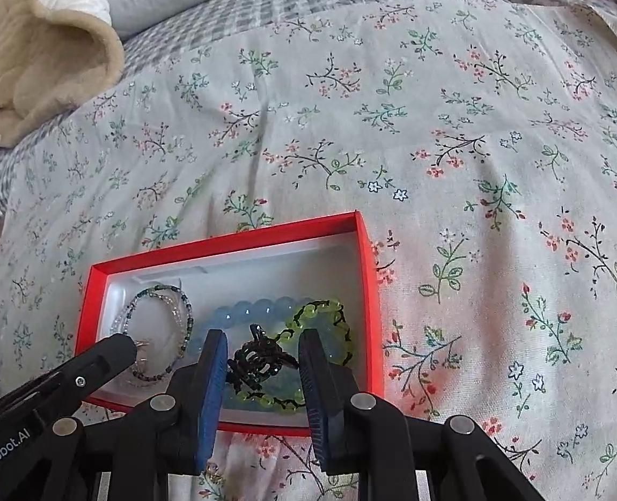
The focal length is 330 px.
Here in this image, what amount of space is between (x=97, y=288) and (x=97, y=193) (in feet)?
0.694

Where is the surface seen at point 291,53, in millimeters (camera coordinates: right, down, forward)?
(-12, -208, 305)

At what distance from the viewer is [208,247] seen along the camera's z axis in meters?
0.171

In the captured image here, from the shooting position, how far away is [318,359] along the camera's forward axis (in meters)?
0.100

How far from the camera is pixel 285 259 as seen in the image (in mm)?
164

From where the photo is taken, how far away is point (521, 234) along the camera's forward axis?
170mm

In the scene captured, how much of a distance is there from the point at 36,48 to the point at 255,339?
0.942m

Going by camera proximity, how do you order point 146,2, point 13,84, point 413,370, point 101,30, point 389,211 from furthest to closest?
1. point 13,84
2. point 146,2
3. point 101,30
4. point 389,211
5. point 413,370

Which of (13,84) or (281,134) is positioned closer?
(281,134)

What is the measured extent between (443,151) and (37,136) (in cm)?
67.3

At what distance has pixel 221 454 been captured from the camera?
16.8 centimetres

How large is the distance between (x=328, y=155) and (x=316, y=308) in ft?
0.466

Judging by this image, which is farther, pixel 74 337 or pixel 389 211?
pixel 74 337

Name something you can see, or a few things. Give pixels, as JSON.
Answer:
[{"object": "green bracelet", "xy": [316, 308]}, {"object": "beige jacket", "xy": [6, 54]}]

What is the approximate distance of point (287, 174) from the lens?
0.801 ft

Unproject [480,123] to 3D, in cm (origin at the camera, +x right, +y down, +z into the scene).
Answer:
(14.2, -10.1, 22.6)

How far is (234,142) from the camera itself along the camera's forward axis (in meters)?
0.312

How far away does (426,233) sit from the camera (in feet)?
0.633
